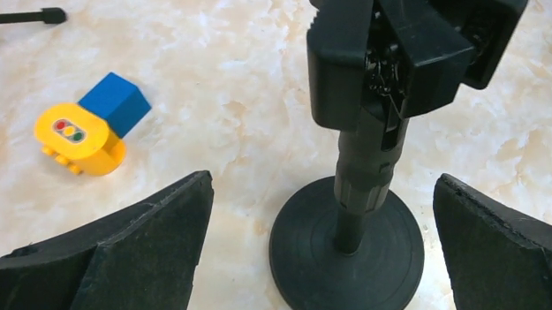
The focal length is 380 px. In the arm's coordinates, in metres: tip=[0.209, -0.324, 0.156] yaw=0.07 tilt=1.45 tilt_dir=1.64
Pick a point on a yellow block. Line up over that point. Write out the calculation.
Yellow block: at (74, 134)
Spot straight below the gripper: (318, 183)
Gap right in the image ≈ -0.191 m
Gap up in the image ≈ 0.094 m
Image right, in the arm's axes = (cos(yaw), sin(yaw)) = (cos(0.07), sin(0.07)) = (0.998, 0.070)
Image up, in the arm's axes = (-sin(yaw), cos(yaw)) = (-0.070, 0.998)
Move = gap right * image right + gap up * image up = -0.191 * (0.998, 0.070) + 0.094 * (-0.070, 0.998) = (-0.197, 0.080) m
Target = tip + move = (0.209, -0.324) + (-0.197, 0.080) = (0.012, -0.244) m
Distance to move = sqrt((-0.197)^2 + 0.080^2) = 0.213 m
Lined up already (within 0.02 m)? 0.213 >= 0.02, so no
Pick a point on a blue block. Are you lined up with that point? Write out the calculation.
Blue block: at (113, 101)
Spot straight below the gripper: (318, 183)
Gap right in the image ≈ -0.170 m
Gap up in the image ≈ 0.125 m
Image right, in the arm's axes = (cos(yaw), sin(yaw)) = (cos(0.07), sin(0.07)) = (0.998, 0.070)
Image up, in the arm's axes = (-sin(yaw), cos(yaw)) = (-0.070, 0.998)
Move = gap right * image right + gap up * image up = -0.170 * (0.998, 0.070) + 0.125 * (-0.070, 0.998) = (-0.178, 0.113) m
Target = tip + move = (0.209, -0.324) + (-0.178, 0.113) = (0.031, -0.211) m
Distance to move = sqrt((-0.178)^2 + 0.113^2) = 0.211 m
Lined up (within 0.02 m)? 0.211 >= 0.02, so no
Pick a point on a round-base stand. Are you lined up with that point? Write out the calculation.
Round-base stand: at (347, 292)
Spot straight below the gripper: (318, 183)
Gap right in the image ≈ 0.015 m
Gap up in the image ≈ -0.015 m
Image right, in the arm's axes = (cos(yaw), sin(yaw)) = (cos(0.07), sin(0.07)) = (0.998, 0.070)
Image up, in the arm's axes = (-sin(yaw), cos(yaw)) = (-0.070, 0.998)
Move = gap right * image right + gap up * image up = 0.015 * (0.998, 0.070) + (-0.015) * (-0.070, 0.998) = (0.016, -0.014) m
Target = tip + move = (0.209, -0.324) + (0.016, -0.014) = (0.225, -0.338) m
Distance to move = sqrt(0.016^2 + (-0.014)^2) = 0.021 m
Lined up (within 0.02 m)? 0.021 >= 0.02, so no
